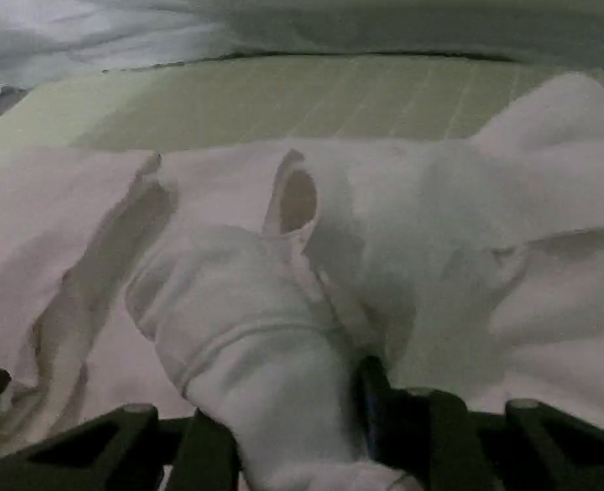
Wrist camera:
- how about the point at x=518, y=74, is it farther than 80 cm from the camera
- no
- Is the point at x=594, y=55 more remote from the camera than the point at x=493, y=427?
- yes
- In this picture, how far from the camera is the point at x=194, y=109?
- approx. 38.4 cm
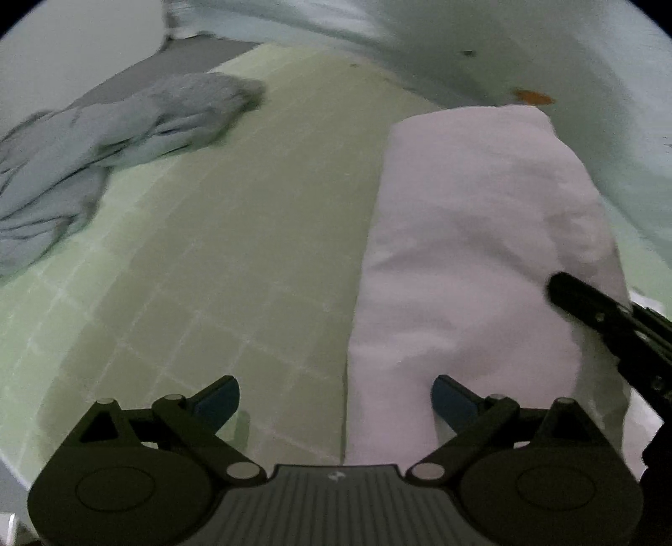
- how about the point at x=242, y=56, is it farther than 61 cm from the camera
- no
- Is the point at x=156, y=376 more remote from the camera than the point at x=342, y=238?
- no
- In this picture, how far from the camera is the point at x=123, y=345?
- approx. 16.7 cm
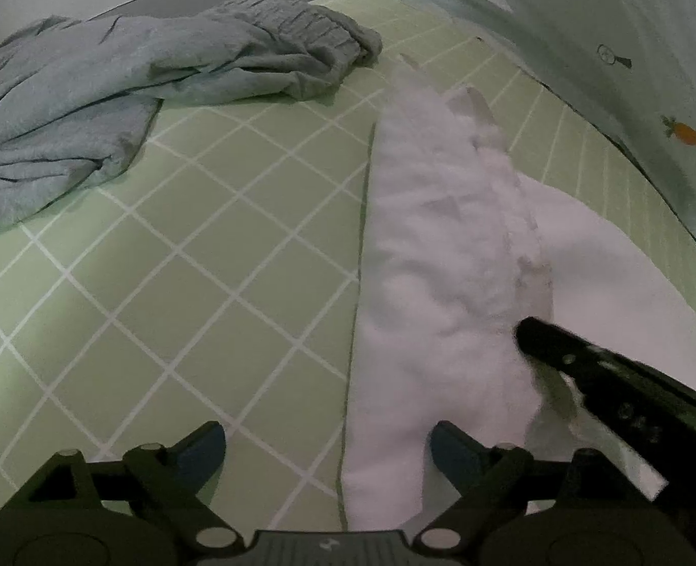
- how about the point at x=500, y=514, is it farther than 3.6 cm from the camera
- yes
- Is the point at x=239, y=450 more remote from the camera than the point at x=464, y=470?
- yes
- In this picture, how far from the camera is the point at x=407, y=461?
- approx. 15.0 cm
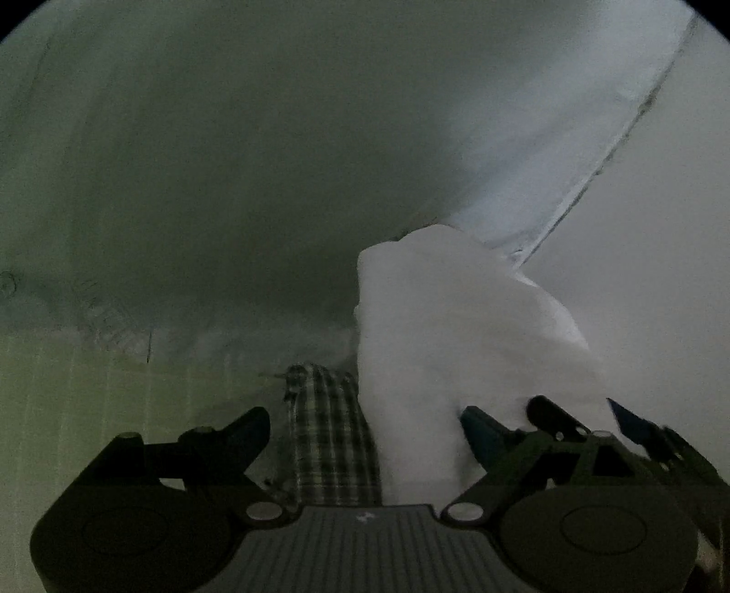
- how about the point at x=178, y=360, is it farther than 10 cm from the camera
- yes
- Is the point at x=232, y=198 more remote from the camera than the point at x=303, y=243?
- no
- In this picture, how far from the camera is the point at x=476, y=112?
- approx. 22.8 cm
